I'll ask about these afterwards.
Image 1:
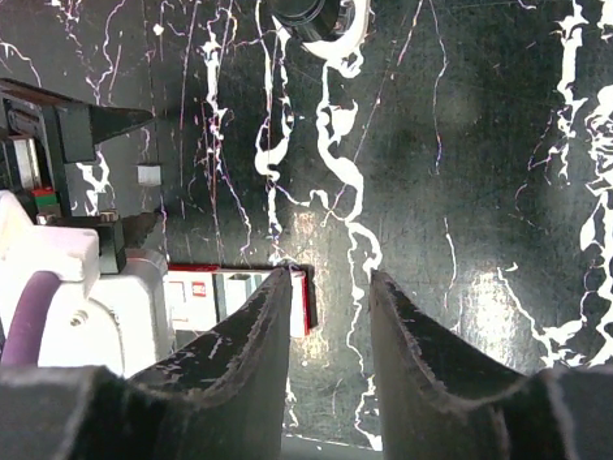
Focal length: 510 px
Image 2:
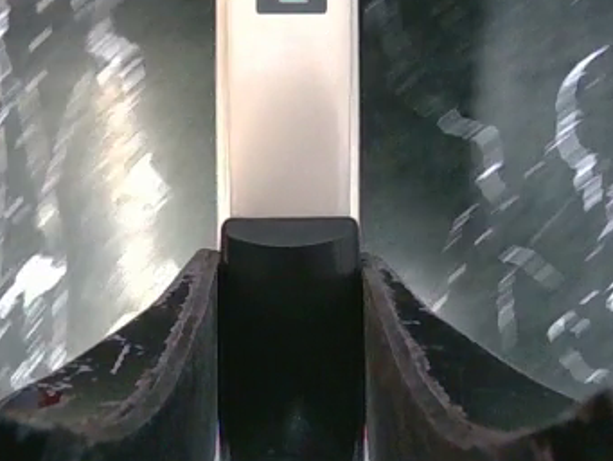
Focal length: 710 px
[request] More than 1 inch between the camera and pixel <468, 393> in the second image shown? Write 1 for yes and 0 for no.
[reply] 1
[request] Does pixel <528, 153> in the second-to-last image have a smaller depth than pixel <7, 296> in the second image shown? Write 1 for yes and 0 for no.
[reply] 0
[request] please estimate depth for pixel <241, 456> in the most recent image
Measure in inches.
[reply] 5.5 inches
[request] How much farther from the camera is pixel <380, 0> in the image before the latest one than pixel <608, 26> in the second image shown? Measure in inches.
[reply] 3.4 inches
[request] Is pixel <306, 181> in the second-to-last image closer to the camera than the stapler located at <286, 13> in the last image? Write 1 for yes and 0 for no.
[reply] 0
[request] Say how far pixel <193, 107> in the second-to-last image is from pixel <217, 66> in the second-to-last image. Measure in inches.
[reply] 1.1 inches
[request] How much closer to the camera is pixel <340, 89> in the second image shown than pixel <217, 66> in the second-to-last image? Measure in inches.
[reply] 6.1 inches
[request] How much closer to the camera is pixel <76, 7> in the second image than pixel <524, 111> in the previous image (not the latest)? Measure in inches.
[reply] 2.5 inches
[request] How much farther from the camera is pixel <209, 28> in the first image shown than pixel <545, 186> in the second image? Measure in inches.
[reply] 4.2 inches
